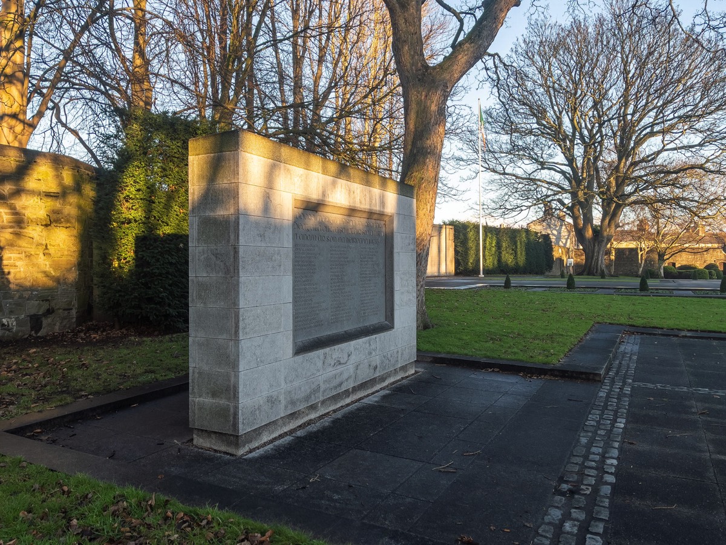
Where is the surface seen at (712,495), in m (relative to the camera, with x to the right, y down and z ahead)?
(2.48, 1.58, 3.70)

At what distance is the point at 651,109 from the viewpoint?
2745cm

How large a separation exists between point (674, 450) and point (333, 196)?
400cm

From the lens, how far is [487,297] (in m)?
19.1

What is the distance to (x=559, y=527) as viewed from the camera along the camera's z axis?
10.6ft

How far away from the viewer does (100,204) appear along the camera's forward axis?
10312mm

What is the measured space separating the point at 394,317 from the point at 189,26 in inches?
363

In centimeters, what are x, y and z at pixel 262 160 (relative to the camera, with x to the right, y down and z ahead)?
(-87, -97, 452)

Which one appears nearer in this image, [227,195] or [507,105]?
[227,195]

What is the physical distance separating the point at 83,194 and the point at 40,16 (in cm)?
327

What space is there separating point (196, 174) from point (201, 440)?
2.31 m

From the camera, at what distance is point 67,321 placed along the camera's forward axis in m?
10.3

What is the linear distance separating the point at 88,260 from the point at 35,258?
4.00 ft

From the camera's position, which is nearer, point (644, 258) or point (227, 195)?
point (227, 195)

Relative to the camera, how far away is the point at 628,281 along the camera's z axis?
105ft

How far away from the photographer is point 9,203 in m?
9.32

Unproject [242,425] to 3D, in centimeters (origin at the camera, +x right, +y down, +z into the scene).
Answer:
(-100, 127, 434)

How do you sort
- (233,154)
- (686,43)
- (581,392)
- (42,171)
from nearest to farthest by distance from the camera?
(233,154), (581,392), (42,171), (686,43)

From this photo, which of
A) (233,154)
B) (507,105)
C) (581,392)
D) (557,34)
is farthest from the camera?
(557,34)

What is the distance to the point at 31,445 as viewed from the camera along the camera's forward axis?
431cm

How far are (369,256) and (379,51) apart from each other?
13.0 meters

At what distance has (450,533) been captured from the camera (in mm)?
3109

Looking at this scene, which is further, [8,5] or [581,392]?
[8,5]
